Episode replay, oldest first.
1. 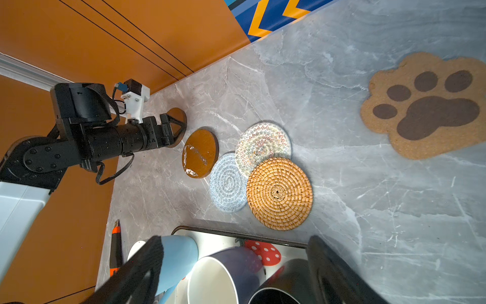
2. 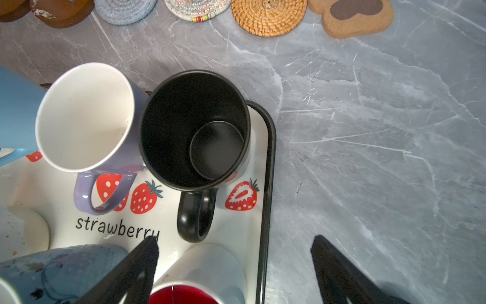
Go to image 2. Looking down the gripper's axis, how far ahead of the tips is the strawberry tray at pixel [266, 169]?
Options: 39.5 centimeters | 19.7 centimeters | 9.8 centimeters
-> 9.8 centimeters
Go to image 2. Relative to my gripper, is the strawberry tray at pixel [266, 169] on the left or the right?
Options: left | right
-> right
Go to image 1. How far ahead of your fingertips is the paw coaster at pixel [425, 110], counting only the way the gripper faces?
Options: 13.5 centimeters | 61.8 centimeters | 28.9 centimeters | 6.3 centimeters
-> 13.5 centimeters
